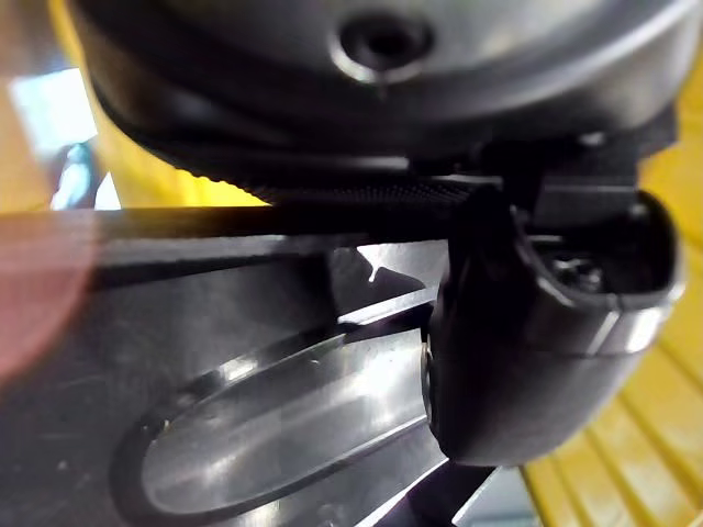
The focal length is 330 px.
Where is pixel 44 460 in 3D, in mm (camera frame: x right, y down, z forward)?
(-63, 35, 63)

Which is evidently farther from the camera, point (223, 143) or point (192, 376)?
point (192, 376)

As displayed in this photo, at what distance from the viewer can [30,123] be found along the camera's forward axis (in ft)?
0.41

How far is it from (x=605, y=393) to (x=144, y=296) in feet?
0.30

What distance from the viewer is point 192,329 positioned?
0.07 m

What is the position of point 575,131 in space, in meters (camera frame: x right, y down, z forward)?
(0.032, -0.023, 0.050)

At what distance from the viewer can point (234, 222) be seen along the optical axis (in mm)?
66

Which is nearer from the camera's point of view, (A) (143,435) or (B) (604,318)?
(B) (604,318)

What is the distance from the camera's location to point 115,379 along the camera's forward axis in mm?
67

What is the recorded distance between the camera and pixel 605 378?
2.30 inches

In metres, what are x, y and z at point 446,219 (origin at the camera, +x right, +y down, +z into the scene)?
(0.019, -0.014, 0.076)

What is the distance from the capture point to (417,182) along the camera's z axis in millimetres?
64

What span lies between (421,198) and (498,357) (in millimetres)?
36

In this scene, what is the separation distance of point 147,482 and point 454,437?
76 millimetres

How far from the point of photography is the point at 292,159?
57 mm

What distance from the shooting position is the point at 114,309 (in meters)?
0.06

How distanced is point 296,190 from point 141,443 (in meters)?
0.07

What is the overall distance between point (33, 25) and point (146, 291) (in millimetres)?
125

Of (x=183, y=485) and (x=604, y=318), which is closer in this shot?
(x=604, y=318)

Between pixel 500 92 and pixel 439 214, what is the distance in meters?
0.03

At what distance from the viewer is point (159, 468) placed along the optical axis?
80 millimetres
